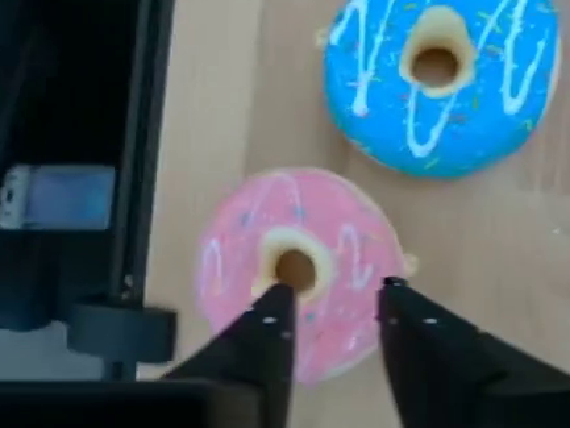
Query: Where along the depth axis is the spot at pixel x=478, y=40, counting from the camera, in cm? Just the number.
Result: 14.3
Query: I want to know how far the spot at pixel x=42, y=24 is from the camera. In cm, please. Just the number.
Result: 23.4
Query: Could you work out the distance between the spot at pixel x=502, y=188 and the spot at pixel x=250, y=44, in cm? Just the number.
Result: 12.5
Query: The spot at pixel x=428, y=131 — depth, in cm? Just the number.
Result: 14.5
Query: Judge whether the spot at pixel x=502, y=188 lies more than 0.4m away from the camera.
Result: Nope.
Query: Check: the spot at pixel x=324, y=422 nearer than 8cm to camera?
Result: Nope.
